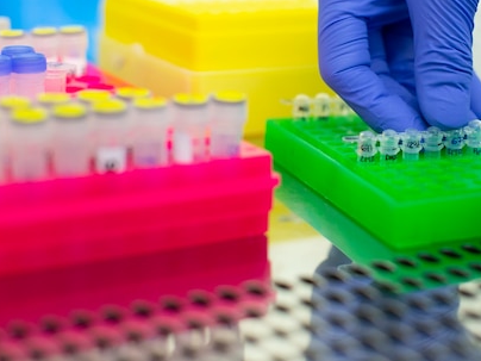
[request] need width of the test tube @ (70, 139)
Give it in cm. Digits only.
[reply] 1.2
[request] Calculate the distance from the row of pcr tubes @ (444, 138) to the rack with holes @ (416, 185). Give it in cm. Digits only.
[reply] 4.7
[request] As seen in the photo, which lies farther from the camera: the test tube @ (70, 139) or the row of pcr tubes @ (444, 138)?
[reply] row of pcr tubes
